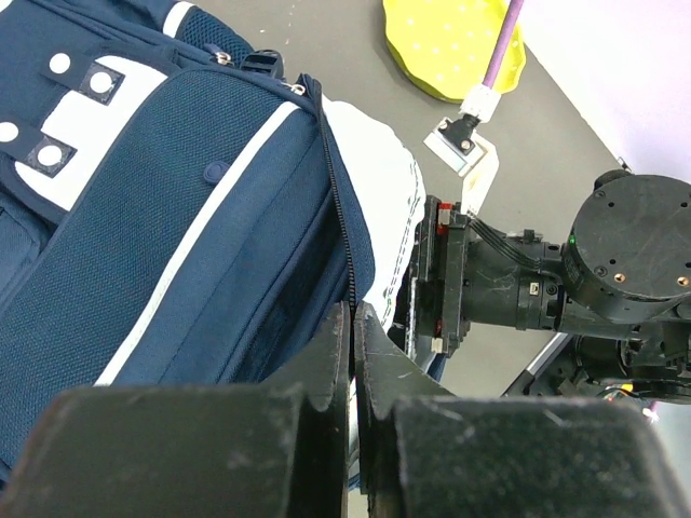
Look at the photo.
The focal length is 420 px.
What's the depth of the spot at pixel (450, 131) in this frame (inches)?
I'd say 11 inches.
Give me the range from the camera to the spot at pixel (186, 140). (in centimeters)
About 24 centimeters.
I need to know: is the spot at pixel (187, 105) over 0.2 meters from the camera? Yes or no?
yes
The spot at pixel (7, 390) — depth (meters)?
I'd estimate 0.23 meters.
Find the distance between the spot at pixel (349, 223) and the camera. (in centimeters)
I'd estimate 16 centimeters.
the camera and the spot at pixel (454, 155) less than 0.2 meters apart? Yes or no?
no
